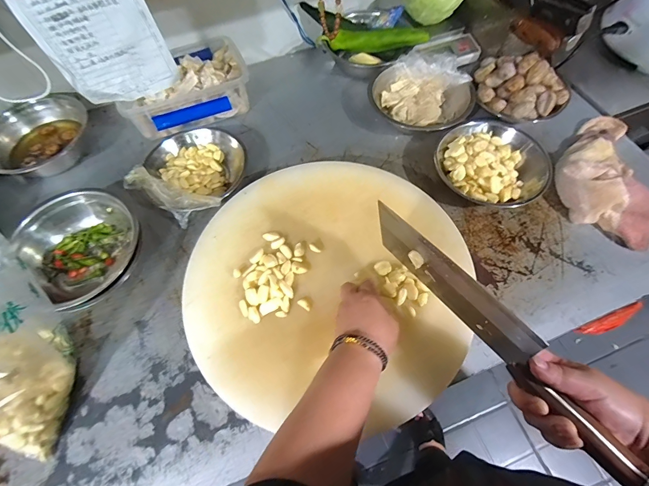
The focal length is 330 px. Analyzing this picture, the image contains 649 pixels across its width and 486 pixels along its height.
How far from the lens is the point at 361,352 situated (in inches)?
13.56

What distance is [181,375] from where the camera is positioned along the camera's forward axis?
0.48 meters

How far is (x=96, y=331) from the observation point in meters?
0.51

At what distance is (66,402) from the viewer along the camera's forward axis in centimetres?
45.3

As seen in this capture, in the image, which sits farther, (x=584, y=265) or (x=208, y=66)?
(x=208, y=66)

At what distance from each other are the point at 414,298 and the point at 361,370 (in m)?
0.17

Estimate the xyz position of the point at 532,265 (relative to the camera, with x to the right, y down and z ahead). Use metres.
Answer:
(0.334, 0.035, 0.533)

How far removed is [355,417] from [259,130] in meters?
0.58

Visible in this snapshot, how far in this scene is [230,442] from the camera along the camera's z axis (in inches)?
17.27

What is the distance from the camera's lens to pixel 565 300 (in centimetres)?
50.5

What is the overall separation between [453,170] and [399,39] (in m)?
0.32

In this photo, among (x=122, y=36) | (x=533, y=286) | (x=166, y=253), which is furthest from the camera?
(x=166, y=253)

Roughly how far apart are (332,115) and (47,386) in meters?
0.65

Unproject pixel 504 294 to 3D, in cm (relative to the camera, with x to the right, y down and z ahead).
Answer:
(27.9, 8.0, 51.2)

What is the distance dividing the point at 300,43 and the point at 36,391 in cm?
82.4

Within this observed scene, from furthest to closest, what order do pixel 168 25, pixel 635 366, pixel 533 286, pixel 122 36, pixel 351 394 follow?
1. pixel 635 366
2. pixel 168 25
3. pixel 533 286
4. pixel 122 36
5. pixel 351 394

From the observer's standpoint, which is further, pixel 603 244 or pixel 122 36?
pixel 603 244

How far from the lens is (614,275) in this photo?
20.55 inches

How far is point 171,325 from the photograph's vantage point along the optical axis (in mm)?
510

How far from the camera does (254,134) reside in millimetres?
691

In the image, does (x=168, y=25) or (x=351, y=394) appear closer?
(x=351, y=394)

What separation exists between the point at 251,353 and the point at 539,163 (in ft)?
1.88

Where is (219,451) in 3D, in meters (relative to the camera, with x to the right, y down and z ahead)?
(-0.137, 0.274, 0.434)
